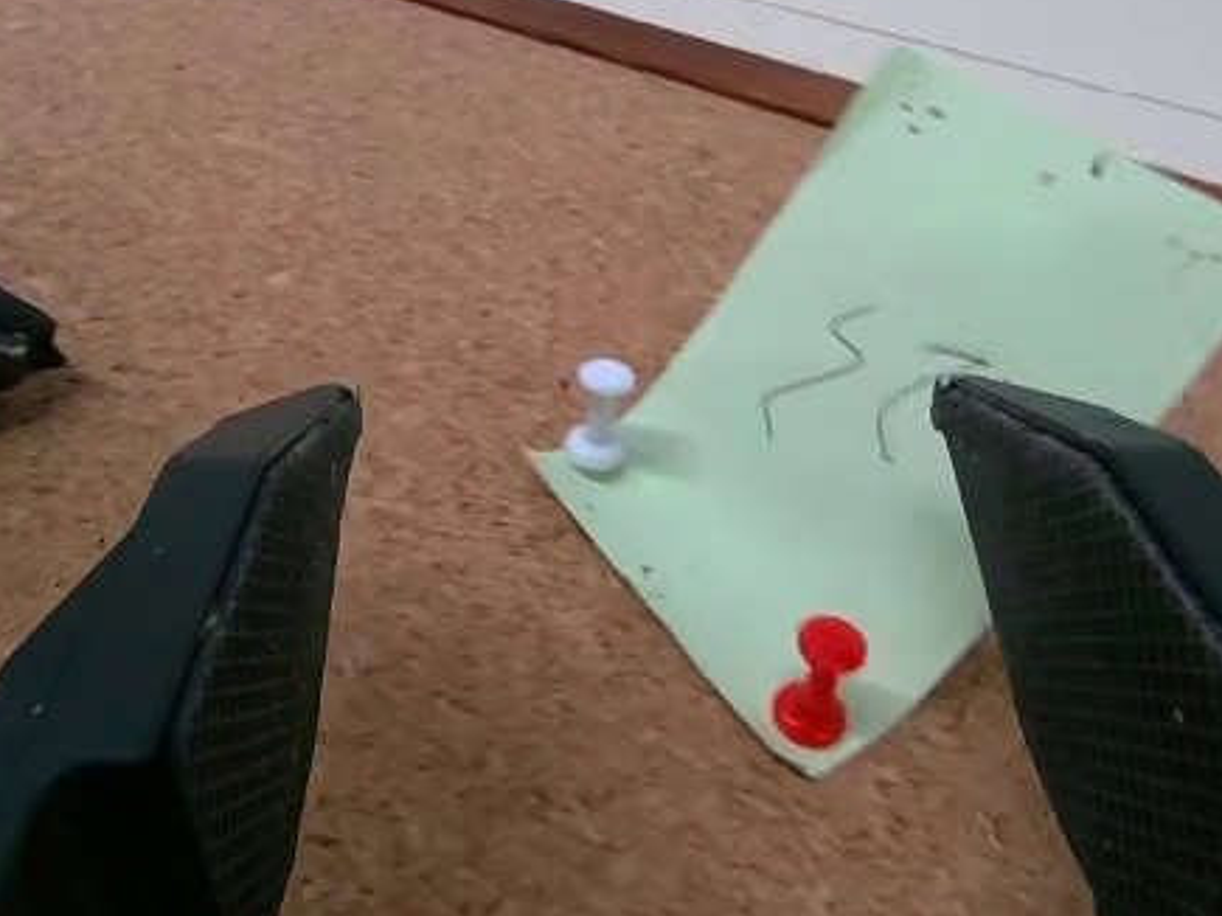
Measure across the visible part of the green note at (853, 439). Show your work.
True size ≈ 7.2 cm
Edges: (678, 639), (1111, 148)
Apparent size = √((1111 - 678)² + (639 - 148)²) = 655 px
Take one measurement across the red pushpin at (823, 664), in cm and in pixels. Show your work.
True size ≈ 1.4 cm
Edges: (801, 747), (836, 616)
Apparent size = √((836 - 801)² + (747 - 616)²) = 136 px
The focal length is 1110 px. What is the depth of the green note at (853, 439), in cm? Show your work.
Depth = focal length · true size / apparent size = 1110 · 7.2 / 655 = 12.2 cm
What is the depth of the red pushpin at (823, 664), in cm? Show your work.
Depth = focal length · true size / apparent size = 1110 · 1.4 / 136 = 11.4 cm
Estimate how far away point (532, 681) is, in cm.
11.4
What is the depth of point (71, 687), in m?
0.06
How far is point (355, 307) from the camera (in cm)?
16.3
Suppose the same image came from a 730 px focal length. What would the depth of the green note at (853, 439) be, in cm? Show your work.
Depth = focal length · true size / apparent size = 730 · 7.2 / 655 = 8.0 cm
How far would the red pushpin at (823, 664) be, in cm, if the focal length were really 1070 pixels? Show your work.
Depth = focal length · true size / apparent size = 1070 · 1.4 / 136 = 11.0 cm
